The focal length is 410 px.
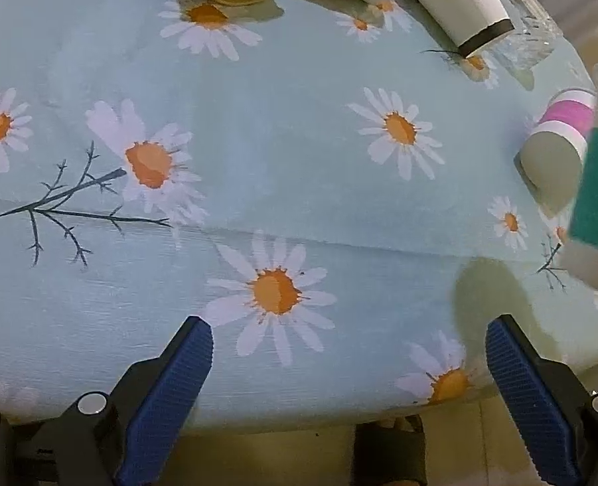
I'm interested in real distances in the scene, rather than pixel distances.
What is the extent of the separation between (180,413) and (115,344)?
52 millimetres

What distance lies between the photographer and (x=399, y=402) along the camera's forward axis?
0.176m

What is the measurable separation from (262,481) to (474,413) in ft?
1.423

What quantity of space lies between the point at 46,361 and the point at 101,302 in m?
0.031

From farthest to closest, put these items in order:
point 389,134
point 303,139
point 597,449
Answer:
point 389,134 → point 303,139 → point 597,449

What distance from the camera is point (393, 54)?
0.265 metres

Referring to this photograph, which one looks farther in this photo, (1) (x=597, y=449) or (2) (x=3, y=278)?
(2) (x=3, y=278)

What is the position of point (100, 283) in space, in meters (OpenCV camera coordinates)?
(-0.074, 0.016, 0.139)

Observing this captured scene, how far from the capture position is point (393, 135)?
0.233m

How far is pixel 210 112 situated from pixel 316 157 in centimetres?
5.7

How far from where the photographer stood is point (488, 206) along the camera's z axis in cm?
25.1

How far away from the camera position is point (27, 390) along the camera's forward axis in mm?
114

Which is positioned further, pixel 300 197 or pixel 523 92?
pixel 523 92

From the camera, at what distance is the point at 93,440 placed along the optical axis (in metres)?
0.069

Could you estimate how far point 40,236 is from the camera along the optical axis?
133 millimetres

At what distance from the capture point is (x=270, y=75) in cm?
20.7

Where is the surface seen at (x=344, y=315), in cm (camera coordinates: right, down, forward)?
(2.0, 3.2, 17.8)
